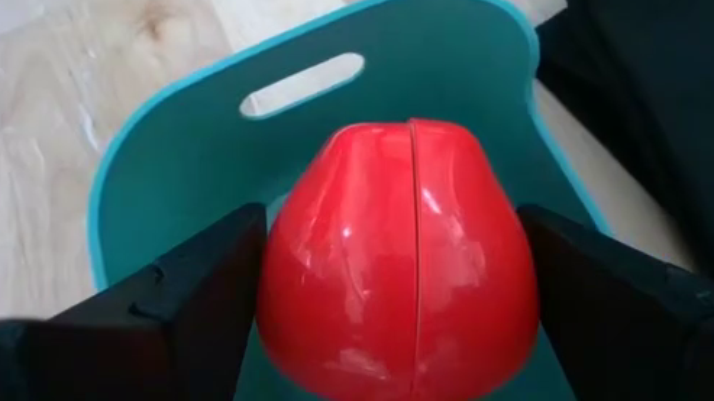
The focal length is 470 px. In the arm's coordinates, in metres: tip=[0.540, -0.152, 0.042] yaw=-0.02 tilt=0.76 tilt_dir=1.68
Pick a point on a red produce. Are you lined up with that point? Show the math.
Red produce: at (394, 262)
Where the gripper would land if lowered straight down: (398, 229)
Offset right in the image ≈ -0.001 m
Offset up in the image ≈ -0.012 m
Image right, in the arm's axes = (cos(yaw), sin(yaw)) = (cos(-0.02), sin(-0.02)) = (1.000, -0.020)
Image up, in the arm's axes = (-sin(yaw), cos(yaw)) = (0.020, 1.000)
Move = offset right × image right + offset up × image up = -0.001 × (1.000, -0.020) + (-0.012) × (0.020, 1.000) = (-0.001, -0.012) m
Target = tip + move = (0.540, -0.152) + (-0.001, -0.012) = (0.539, -0.164) m
Distance to move = √((-0.001)² + (-0.012)²) = 0.012 m
Lined up (within 0.02 m)? 0.012 < 0.02, so yes
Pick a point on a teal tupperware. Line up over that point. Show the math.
Teal tupperware: at (164, 144)
Where the gripper would land if lowered straight down: (398, 229)
Offset right in the image ≈ -0.052 m
Offset up in the image ≈ 0.017 m
Image right, in the arm's axes = (cos(yaw), sin(yaw)) = (cos(-0.02), sin(-0.02)) = (1.000, -0.020)
Image up, in the arm's axes = (-sin(yaw), cos(yaw)) = (0.020, 1.000)
Move = offset right × image right + offset up × image up = -0.052 × (1.000, -0.020) + 0.017 × (0.020, 1.000) = (-0.052, 0.018) m
Target = tip + move = (0.540, -0.152) + (-0.052, 0.018) = (0.488, -0.134) m
Distance to move = √((-0.052)² + 0.018²) = 0.055 m
Lined up to begin with (within 0.02 m)? 0.055 ≥ 0.02, so no
